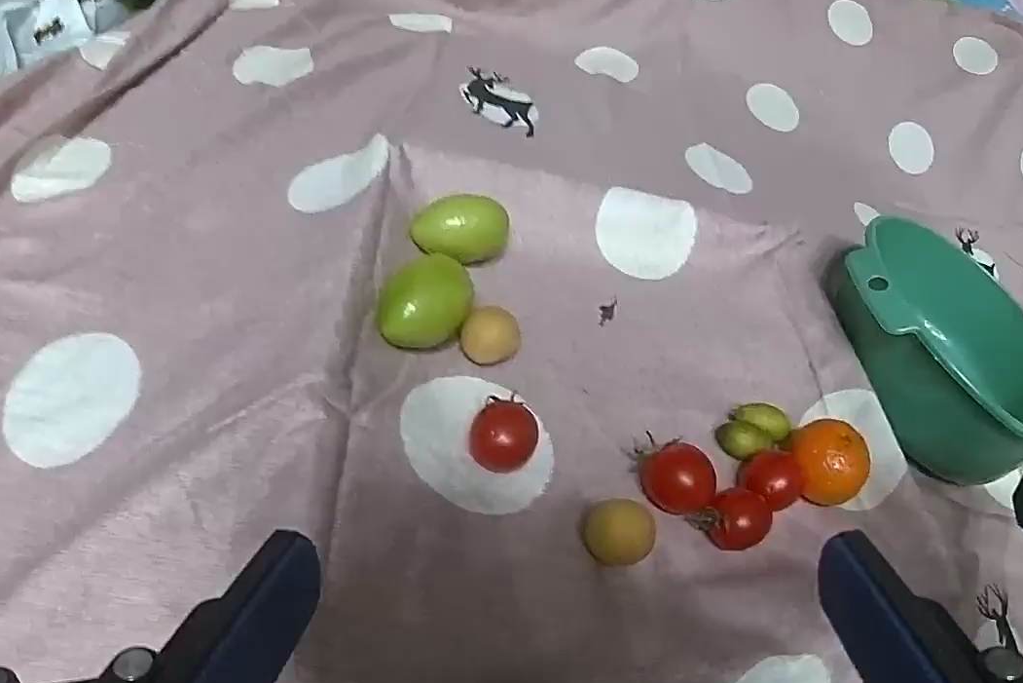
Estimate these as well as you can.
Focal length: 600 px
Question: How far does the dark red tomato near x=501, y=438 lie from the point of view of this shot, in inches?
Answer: 9.0 in

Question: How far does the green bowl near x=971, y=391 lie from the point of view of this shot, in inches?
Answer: 10.6 in

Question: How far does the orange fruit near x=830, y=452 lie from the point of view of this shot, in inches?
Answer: 10.5 in

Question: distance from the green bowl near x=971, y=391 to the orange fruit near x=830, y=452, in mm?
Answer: 94 mm

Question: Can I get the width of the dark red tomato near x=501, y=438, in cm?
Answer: 2.6 cm

